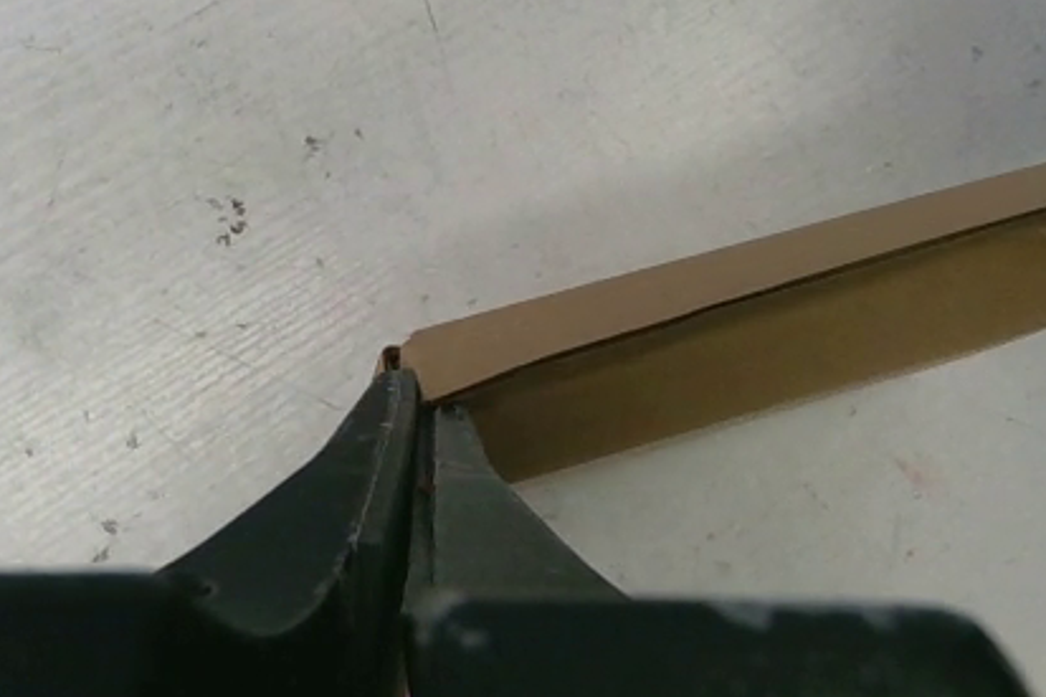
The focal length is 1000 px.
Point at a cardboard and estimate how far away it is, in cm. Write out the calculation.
Position in the image: (629, 361)
Edge pixels: (788, 231), (831, 388)
Apparent size = √((831 − 788)² + (388 − 231)²) = 163 px
True size ≈ 2.7 cm
Distance = focal length × true size ÷ apparent size = 1000 × 2.7 ÷ 163 = 16.6 cm
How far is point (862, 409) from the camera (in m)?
0.24
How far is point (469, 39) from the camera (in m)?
0.25
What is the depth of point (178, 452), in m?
0.23
